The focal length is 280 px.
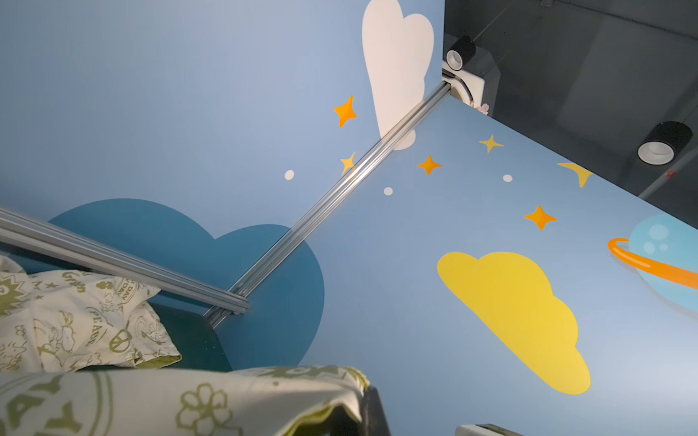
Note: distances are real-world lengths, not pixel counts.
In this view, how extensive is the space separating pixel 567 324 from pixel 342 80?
0.66 metres

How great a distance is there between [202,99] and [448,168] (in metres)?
0.58

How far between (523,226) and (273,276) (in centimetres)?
64.3

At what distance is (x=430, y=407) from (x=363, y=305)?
0.797 ft

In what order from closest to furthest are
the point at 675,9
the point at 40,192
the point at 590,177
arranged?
the point at 40,192
the point at 590,177
the point at 675,9

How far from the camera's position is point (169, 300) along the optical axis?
0.64 metres

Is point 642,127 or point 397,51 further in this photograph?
point 642,127

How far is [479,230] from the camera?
2.192ft

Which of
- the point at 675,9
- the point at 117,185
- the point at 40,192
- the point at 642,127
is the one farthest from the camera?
the point at 642,127

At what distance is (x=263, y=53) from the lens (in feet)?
1.60

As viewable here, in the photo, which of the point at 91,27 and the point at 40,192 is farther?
the point at 40,192

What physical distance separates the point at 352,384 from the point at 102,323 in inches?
16.99

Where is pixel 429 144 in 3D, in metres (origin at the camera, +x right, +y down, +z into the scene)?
(0.228, -0.189, 0.801)

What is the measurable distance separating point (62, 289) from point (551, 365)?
793 mm

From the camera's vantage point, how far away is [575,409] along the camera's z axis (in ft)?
1.60

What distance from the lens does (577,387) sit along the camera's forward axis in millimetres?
501

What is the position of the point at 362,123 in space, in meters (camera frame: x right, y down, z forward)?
(0.036, -0.220, 0.730)

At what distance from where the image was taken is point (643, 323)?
1.680 feet

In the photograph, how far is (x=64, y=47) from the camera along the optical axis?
349mm

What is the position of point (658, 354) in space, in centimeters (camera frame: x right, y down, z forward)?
(57.4, 23.5, 48.7)

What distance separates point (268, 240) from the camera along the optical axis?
0.76 meters

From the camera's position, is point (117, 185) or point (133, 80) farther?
point (117, 185)

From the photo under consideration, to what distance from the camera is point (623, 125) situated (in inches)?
85.41
